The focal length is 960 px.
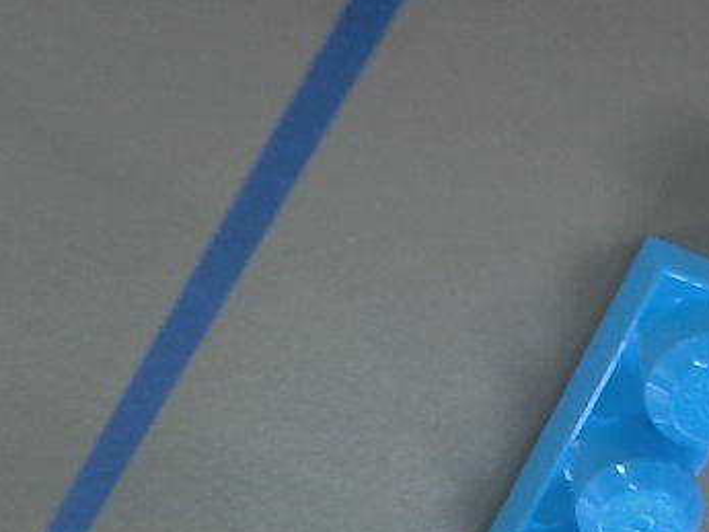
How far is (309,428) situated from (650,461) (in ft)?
0.29

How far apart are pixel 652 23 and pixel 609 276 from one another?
58 millimetres

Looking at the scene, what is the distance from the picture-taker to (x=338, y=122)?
21.1 centimetres

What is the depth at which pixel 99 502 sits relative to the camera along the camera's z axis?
0.26 meters

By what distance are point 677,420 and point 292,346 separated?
9.4 centimetres

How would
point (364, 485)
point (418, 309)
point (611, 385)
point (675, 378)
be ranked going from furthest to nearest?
point (364, 485) > point (418, 309) > point (611, 385) > point (675, 378)

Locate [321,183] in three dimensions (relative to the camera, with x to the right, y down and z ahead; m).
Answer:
(-0.007, -0.019, 0.217)

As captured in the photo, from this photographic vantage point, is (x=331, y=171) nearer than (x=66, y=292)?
Yes

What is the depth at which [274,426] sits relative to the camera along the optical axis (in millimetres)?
245

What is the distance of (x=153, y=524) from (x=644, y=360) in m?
0.14

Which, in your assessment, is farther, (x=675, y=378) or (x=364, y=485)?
(x=364, y=485)

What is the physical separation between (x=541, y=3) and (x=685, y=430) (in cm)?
9.2

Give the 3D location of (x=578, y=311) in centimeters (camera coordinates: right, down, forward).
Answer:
(5.3, 1.1, 22.2)

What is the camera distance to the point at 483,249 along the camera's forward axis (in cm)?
21.9

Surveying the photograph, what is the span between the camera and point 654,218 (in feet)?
0.69

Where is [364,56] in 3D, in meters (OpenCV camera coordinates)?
(0.002, -0.045, 0.204)

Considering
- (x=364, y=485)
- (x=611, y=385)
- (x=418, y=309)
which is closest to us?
(x=611, y=385)

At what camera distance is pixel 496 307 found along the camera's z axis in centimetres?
22.5

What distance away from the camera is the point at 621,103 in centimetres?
20.1

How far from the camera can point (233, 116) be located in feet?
0.70

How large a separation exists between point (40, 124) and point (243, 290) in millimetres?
59

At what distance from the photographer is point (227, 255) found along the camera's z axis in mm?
227
